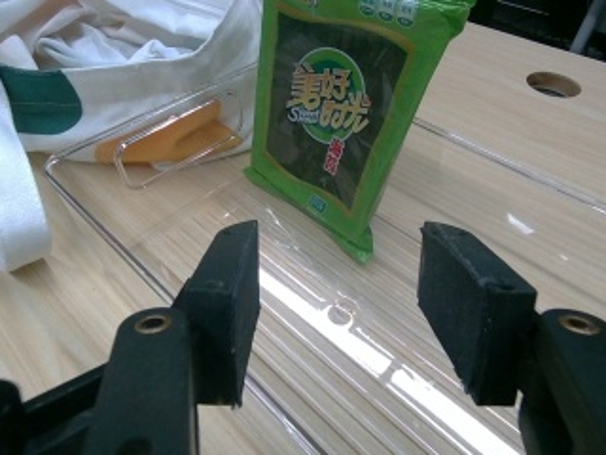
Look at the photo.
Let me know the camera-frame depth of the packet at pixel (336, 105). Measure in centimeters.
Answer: Estimated at 22.1 centimetres.
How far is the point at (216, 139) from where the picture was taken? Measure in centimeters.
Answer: Around 29.6 centimetres.
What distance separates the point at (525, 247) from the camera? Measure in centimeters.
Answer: 25.7 centimetres from the camera.
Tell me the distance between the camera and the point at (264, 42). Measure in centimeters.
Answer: Estimated at 23.7 centimetres.
